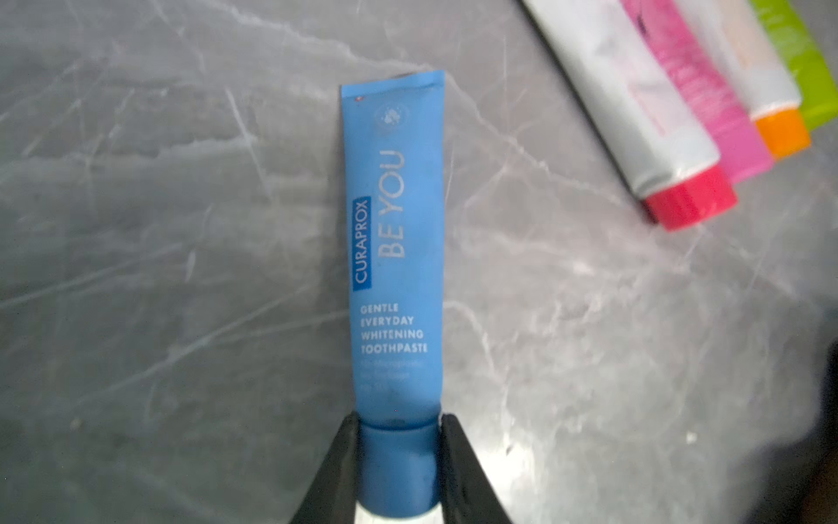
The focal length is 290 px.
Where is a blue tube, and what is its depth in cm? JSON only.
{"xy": [391, 110], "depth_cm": 11.2}
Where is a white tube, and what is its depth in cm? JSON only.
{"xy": [664, 151], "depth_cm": 12.9}
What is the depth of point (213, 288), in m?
0.11
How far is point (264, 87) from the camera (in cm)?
12.7
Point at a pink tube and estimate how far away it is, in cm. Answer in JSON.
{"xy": [708, 95], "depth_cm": 13.9}
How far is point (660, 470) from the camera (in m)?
0.14
